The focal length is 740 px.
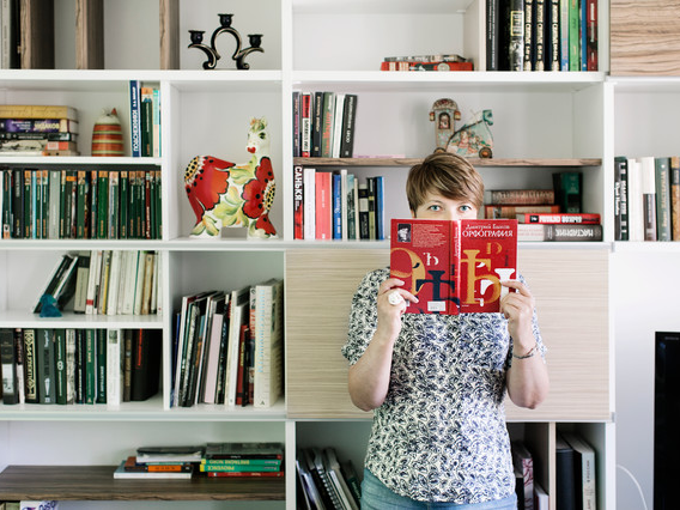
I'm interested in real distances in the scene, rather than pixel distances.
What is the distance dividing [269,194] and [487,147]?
682 millimetres

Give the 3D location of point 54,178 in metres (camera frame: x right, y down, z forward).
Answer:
(-0.89, -0.24, 2.32)

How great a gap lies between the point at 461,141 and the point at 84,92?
1.25 m

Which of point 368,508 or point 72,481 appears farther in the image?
point 72,481

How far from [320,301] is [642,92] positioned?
1.28m

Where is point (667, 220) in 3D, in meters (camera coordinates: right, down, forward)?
(0.97, -0.10, 2.18)

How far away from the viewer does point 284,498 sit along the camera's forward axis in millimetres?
2239

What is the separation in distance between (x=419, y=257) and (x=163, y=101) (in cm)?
100

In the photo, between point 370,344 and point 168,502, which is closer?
point 370,344

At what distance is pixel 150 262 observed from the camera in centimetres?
236

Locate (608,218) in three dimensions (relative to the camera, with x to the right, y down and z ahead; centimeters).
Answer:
(79, -11, 216)

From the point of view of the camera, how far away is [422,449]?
65.5 inches

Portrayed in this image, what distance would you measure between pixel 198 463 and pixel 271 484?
0.90 feet

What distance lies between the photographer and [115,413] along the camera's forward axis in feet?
7.22

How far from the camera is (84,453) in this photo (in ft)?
8.26

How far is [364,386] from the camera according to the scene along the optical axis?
1.67m

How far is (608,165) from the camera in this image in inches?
84.8

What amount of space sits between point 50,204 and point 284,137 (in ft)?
2.55

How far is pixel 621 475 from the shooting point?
248 cm

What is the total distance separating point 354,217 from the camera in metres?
2.23

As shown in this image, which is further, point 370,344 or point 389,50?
point 389,50
